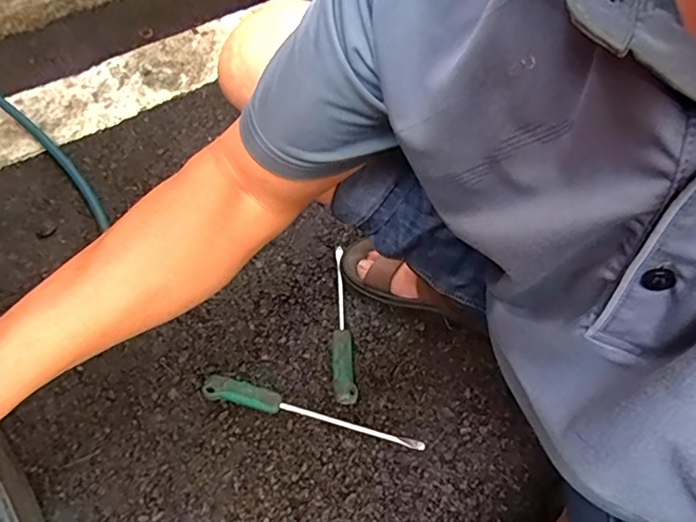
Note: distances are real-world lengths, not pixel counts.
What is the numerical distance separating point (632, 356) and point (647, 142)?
106mm

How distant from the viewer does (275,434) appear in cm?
63.1

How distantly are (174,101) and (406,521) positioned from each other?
74.6 cm

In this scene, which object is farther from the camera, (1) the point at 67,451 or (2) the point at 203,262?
(1) the point at 67,451

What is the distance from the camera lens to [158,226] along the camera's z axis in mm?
361

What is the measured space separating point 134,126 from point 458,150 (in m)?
0.76

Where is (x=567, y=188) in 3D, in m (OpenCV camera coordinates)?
(0.089, -0.029, 0.215)

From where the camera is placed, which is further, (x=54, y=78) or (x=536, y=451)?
(x=54, y=78)

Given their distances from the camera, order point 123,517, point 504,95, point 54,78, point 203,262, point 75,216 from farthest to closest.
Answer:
point 54,78, point 75,216, point 123,517, point 203,262, point 504,95

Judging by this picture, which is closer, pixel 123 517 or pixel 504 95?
pixel 504 95

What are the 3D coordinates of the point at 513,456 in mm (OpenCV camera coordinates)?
(195, 232, 625)

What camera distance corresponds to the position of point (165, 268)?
0.36 m

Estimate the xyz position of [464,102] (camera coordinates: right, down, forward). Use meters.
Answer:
(0.053, -0.072, 0.240)

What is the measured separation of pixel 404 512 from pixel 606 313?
1.498ft

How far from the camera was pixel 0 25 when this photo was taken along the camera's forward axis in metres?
0.95

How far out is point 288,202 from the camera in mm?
398

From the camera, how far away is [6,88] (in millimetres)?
910

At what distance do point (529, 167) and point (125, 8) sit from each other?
1059 mm

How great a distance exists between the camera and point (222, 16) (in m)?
1.01

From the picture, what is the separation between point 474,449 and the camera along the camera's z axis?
2.058ft

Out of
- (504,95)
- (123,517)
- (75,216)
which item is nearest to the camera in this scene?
(504,95)

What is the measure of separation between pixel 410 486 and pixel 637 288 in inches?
18.78

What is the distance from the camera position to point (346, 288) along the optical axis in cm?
73.0
